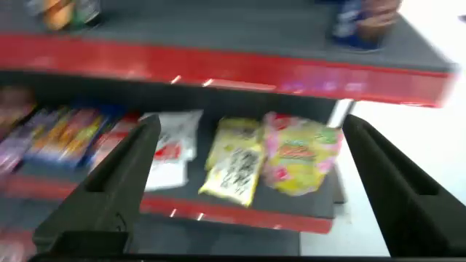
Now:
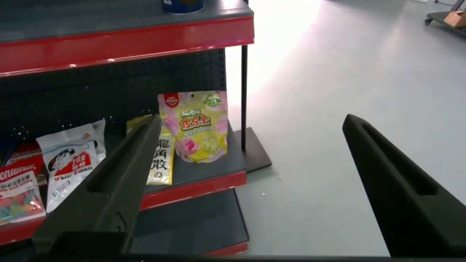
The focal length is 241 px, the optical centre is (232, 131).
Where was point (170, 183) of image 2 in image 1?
[247, 205]
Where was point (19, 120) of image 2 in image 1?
[132, 92]
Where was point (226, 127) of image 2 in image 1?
[328, 168]
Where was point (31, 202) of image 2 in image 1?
hidden
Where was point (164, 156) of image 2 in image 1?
[248, 174]
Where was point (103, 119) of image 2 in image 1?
[201, 111]
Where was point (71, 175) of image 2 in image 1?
[158, 163]
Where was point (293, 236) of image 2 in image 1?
out of view
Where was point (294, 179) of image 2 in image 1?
[366, 231]
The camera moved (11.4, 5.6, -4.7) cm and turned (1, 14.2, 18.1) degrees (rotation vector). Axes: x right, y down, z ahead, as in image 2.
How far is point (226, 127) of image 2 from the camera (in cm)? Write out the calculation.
Match in image 1: (328, 168)
Lens distortion: small
With the camera's turn undone = (328, 168) rotated by (-1, -14.2, -18.1) degrees = (272, 149)
Disparity in x = 272 − 226 = 46 px
Pixels from centre = 272 − 232 = 40 px
Depth = (focal length × move right − pixels from centre × move ahead) ÷ disparity = (241 × 11.4 − 40 × (-4.7)) ÷ 46 = (2747.4 − (-188)) ÷ 46 = 2935.4 ÷ 46 = 63.8 cm
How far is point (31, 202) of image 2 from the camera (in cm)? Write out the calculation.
Match in image 1: hidden, so can't triangulate
Depth by eye ≈ 58.4 cm
